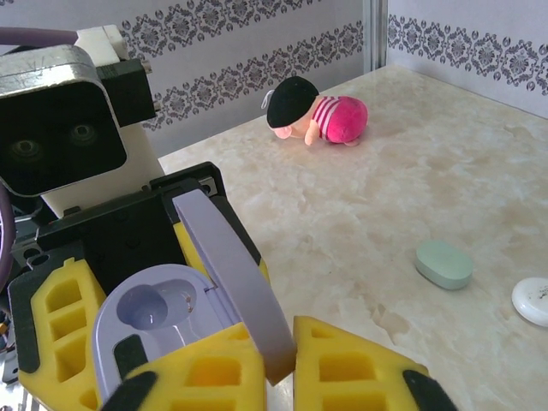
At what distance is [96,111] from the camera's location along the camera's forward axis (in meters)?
0.109

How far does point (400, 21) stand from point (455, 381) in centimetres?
71.3

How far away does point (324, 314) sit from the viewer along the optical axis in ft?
1.201

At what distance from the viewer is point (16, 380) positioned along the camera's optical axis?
0.375 metres

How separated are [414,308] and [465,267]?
67 mm

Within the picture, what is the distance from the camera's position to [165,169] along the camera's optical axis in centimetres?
64.5

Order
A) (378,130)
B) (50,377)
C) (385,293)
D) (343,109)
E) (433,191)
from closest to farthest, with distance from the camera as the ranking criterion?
(50,377) → (385,293) → (433,191) → (343,109) → (378,130)

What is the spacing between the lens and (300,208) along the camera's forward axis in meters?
0.495

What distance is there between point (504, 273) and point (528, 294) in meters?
0.042

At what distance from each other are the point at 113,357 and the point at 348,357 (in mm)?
68

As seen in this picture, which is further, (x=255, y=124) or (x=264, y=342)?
(x=255, y=124)

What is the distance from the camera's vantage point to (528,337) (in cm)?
30.8

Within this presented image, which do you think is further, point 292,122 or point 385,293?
point 292,122

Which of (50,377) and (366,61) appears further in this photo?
(366,61)

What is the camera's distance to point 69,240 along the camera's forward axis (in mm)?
138

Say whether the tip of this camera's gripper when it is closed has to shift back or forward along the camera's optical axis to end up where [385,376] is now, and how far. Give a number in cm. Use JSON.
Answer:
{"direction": "back", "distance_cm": 3.1}

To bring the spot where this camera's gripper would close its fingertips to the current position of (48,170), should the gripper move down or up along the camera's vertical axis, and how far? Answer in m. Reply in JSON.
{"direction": "up", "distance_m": 0.048}

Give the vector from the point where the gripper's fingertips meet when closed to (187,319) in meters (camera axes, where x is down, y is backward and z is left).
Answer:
(-0.001, -0.011, 0.028)

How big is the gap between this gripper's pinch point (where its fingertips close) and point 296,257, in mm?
340

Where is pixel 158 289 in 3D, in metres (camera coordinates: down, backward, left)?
(0.027, -0.113, 0.039)

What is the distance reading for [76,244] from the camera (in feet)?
0.435

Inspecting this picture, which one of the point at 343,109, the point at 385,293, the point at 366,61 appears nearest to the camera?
the point at 385,293

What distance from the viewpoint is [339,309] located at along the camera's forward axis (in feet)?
1.203

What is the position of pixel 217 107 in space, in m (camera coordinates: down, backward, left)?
(-0.222, -0.734, 0.123)

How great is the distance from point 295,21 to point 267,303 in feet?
2.481

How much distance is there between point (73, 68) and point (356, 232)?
0.385 m

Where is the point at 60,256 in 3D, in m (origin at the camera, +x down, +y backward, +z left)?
(0.018, -0.127, 0.082)
